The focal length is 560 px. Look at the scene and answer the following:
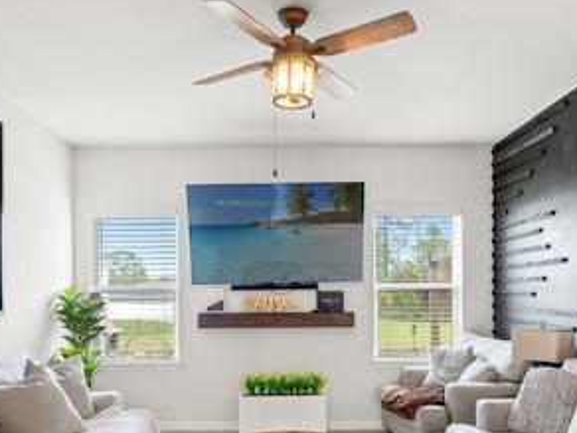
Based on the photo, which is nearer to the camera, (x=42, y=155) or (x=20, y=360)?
(x=20, y=360)

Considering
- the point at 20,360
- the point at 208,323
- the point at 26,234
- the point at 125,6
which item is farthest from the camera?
the point at 208,323

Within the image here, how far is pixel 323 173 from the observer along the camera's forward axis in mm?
5525

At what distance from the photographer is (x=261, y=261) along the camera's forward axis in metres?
5.38

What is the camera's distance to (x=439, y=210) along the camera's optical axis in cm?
556

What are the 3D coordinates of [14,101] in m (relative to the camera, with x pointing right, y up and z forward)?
(-2.04, 0.83, 4.28)

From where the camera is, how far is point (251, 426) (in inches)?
189

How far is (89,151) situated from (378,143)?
9.25ft

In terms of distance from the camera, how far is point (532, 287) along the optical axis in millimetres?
4611

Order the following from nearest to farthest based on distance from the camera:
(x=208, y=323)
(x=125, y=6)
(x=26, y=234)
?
(x=125, y=6)
(x=26, y=234)
(x=208, y=323)

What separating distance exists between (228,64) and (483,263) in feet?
10.9

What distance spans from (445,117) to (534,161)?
823 mm

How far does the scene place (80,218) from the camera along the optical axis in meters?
5.50

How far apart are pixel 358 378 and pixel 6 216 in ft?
11.1

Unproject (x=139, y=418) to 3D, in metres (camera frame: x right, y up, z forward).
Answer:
(-1.00, -1.36, 3.57)

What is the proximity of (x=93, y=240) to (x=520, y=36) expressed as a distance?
13.6 feet

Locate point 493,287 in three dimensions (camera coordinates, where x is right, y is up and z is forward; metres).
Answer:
(2.03, -0.73, 5.49)

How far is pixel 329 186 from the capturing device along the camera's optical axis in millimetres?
5476

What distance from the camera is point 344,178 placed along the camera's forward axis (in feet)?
18.1

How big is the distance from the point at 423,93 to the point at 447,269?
207 cm

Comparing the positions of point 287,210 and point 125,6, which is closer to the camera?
point 125,6

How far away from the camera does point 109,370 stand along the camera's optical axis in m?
5.29

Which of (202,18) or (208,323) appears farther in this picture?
(208,323)
